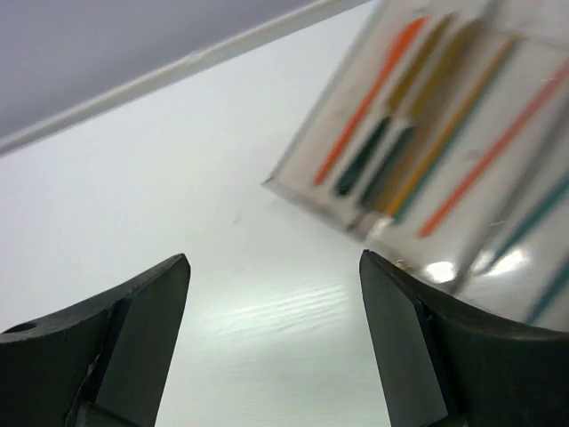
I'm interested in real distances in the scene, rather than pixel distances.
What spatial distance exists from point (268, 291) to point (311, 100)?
7.74 inches

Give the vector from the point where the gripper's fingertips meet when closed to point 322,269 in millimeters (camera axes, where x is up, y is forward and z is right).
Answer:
(-29, 168, 38)

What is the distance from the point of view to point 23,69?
17.67 inches

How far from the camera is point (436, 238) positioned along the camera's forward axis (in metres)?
0.287

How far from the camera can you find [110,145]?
459 mm

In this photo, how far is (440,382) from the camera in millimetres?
74

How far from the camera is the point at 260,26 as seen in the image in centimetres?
41.9

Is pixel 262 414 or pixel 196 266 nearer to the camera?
pixel 262 414

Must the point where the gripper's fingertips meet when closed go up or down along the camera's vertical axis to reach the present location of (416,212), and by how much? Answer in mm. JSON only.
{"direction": "up", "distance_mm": 23}

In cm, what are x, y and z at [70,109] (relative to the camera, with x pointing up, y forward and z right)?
(16.1, 52.7, -32.7)

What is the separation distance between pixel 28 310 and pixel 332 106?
452mm

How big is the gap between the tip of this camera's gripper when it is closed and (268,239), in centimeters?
19.4

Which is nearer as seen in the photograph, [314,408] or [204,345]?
[314,408]

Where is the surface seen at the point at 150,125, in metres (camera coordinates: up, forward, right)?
(0.113, 0.439, -0.170)

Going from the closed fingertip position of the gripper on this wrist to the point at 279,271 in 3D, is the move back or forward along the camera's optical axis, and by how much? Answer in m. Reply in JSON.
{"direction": "forward", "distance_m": 0.182}

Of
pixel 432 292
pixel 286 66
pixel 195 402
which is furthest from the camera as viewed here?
pixel 286 66

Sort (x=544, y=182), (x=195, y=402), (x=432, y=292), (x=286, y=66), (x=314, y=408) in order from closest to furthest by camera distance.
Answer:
(x=432, y=292)
(x=544, y=182)
(x=314, y=408)
(x=195, y=402)
(x=286, y=66)

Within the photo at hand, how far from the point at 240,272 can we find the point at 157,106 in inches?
9.71

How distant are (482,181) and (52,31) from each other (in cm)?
48.0

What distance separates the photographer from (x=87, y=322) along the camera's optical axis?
7.8 cm

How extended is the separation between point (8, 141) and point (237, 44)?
0.428 m

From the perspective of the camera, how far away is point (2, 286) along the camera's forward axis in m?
0.476

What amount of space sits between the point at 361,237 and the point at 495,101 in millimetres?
160

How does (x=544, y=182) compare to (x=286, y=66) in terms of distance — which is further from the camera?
(x=286, y=66)

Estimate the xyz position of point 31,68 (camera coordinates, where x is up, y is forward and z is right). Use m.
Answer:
(0.190, 0.449, -0.329)

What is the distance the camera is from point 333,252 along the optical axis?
31.6 cm

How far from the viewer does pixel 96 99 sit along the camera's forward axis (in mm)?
510
